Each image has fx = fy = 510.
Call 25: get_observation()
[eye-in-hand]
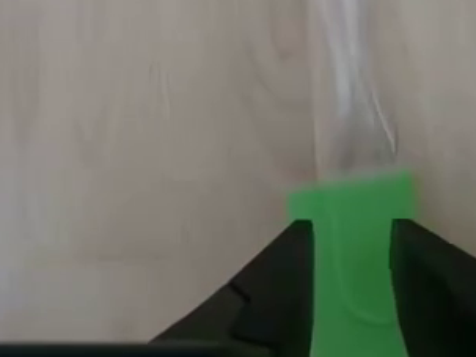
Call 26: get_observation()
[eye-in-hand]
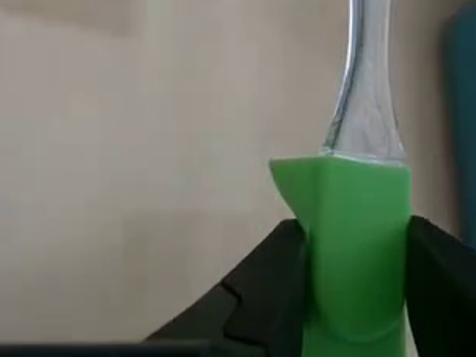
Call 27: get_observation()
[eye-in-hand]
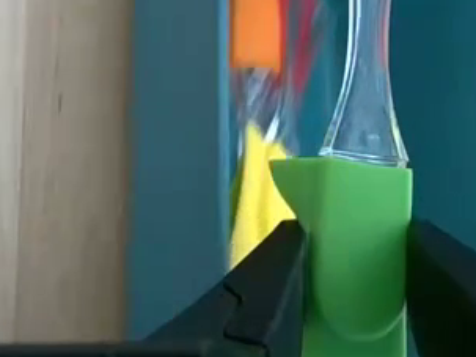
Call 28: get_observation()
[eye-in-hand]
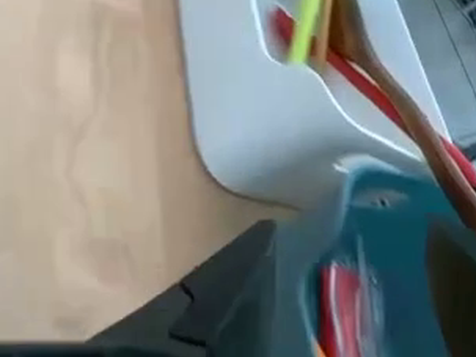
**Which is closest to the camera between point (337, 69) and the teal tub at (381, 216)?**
teal tub at (381, 216)

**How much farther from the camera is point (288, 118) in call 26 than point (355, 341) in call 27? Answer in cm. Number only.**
10.1

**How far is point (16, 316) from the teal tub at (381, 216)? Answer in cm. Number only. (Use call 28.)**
17.6

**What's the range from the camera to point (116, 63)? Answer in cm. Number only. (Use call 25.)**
17.0

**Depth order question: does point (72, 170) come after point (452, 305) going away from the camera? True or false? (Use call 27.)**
true

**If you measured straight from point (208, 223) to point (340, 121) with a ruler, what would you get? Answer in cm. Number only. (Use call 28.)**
8.1

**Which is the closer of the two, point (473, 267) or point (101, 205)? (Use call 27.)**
point (473, 267)

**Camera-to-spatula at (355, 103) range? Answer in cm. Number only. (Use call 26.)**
10.0

